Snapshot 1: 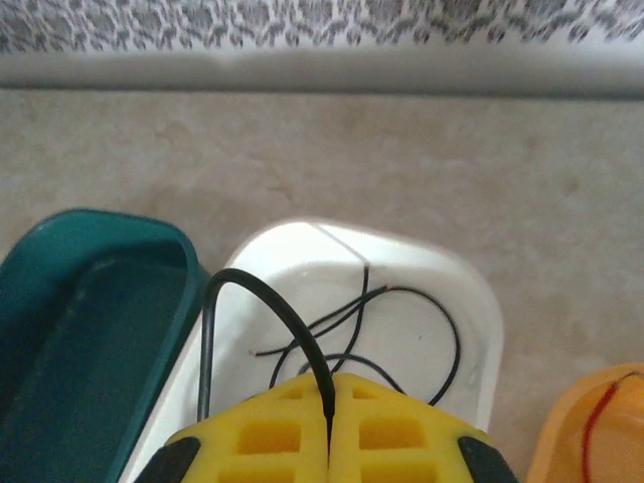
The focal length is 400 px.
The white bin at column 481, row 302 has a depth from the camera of 20.8cm.
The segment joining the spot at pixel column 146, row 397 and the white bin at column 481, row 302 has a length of 19.0cm.
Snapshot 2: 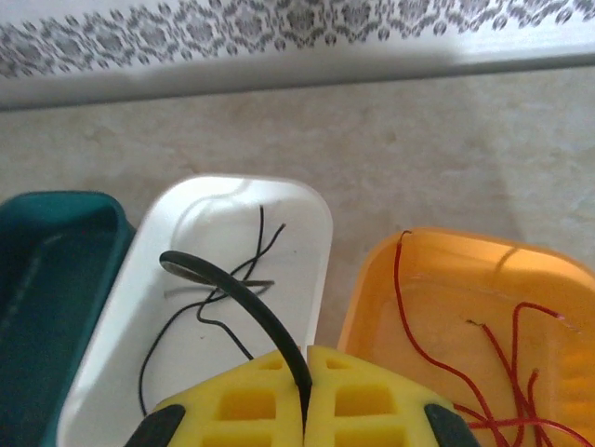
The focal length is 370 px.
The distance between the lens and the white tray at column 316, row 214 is 29.7cm.
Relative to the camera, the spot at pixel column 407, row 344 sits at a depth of 28.7cm.
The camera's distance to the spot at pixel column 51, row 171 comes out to 45.7cm.
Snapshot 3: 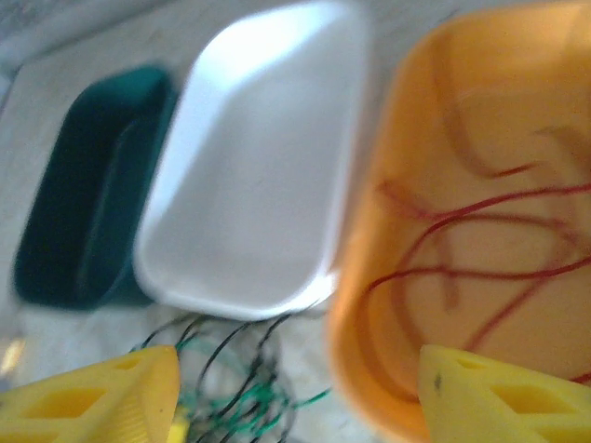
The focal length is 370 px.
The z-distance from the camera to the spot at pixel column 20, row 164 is 55.3cm.
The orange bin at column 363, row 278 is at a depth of 22.4cm.
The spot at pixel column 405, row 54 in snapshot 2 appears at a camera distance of 42.0cm.
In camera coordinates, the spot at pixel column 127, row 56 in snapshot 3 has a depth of 51.5cm.
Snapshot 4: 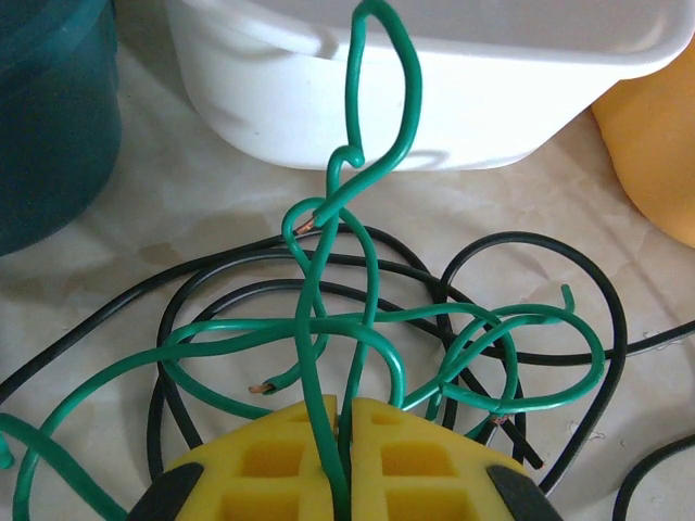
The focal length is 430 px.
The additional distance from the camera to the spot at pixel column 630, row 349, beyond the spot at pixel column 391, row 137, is 2.3cm.
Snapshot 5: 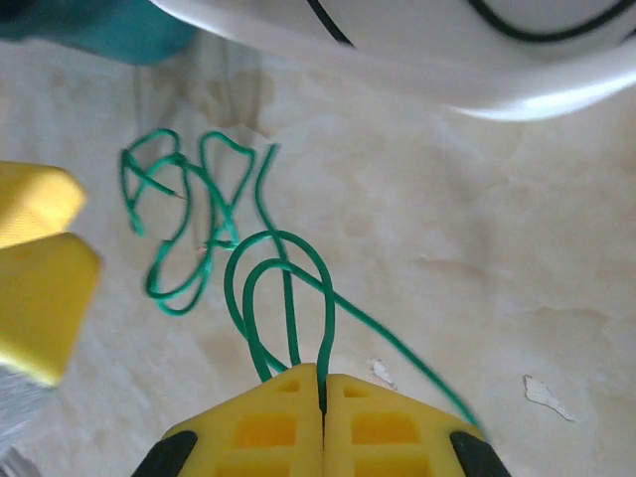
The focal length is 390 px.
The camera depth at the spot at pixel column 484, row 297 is 12.7cm.
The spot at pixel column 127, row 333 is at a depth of 21.7cm.
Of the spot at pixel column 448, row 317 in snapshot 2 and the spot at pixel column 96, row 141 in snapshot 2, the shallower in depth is the spot at pixel column 448, row 317 in snapshot 2.
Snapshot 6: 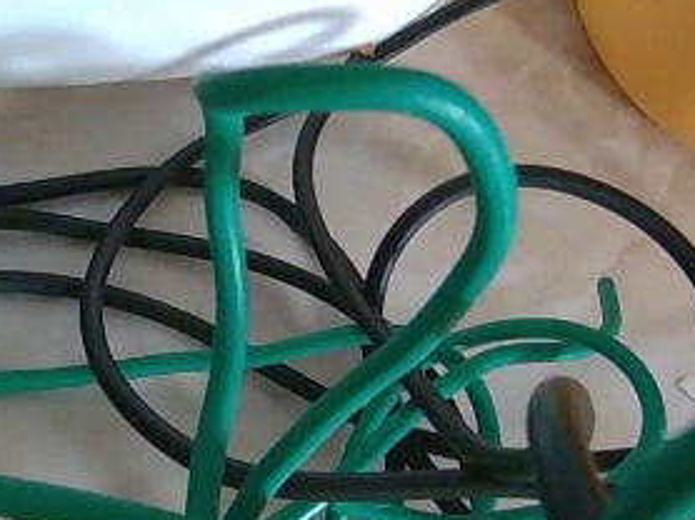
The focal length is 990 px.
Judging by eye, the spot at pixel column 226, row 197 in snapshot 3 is 34.1cm from the camera.
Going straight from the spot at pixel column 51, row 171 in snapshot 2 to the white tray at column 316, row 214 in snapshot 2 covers 36.8cm.
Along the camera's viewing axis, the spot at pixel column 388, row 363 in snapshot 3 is 22.4cm out.
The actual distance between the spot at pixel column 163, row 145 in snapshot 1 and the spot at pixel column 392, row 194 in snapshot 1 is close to 24.4cm.
